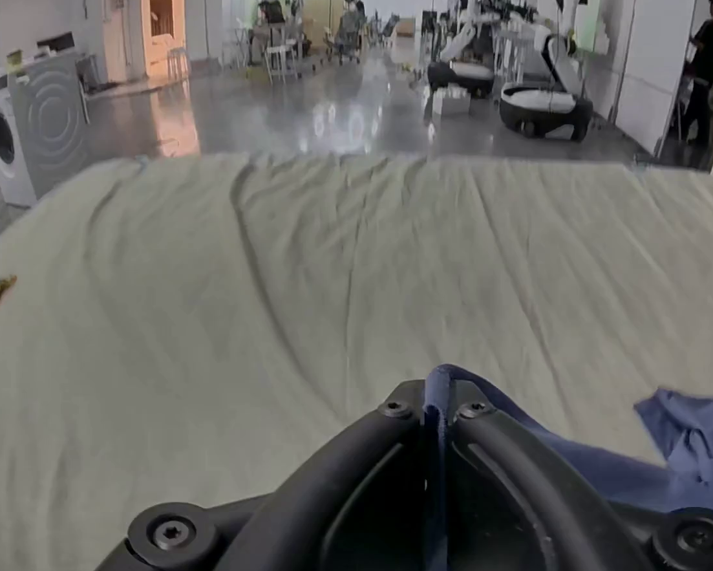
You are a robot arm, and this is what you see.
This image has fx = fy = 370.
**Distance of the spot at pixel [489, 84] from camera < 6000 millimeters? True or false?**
true

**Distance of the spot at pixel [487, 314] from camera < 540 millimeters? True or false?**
true

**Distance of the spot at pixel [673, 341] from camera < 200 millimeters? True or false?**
false

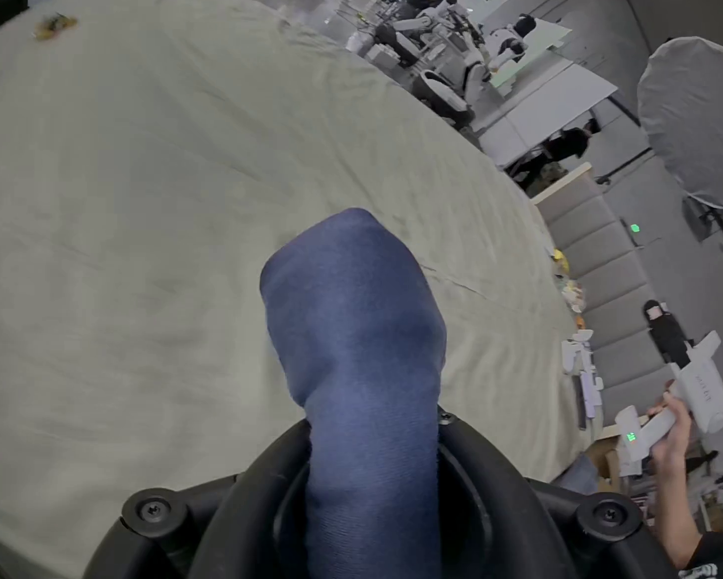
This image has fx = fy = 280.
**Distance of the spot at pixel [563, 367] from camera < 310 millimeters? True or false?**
false

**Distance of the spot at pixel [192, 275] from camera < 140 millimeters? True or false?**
false

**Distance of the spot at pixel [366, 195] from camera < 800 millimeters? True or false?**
true

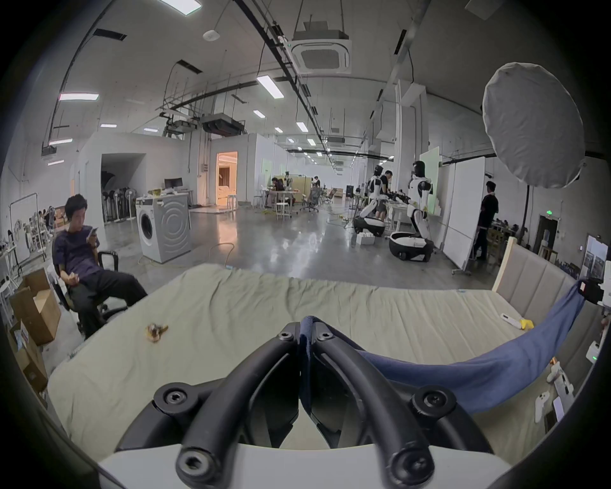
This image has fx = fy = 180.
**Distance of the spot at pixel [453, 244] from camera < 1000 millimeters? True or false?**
false

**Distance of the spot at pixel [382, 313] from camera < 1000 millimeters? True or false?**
true

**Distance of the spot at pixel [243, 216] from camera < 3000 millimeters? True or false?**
false

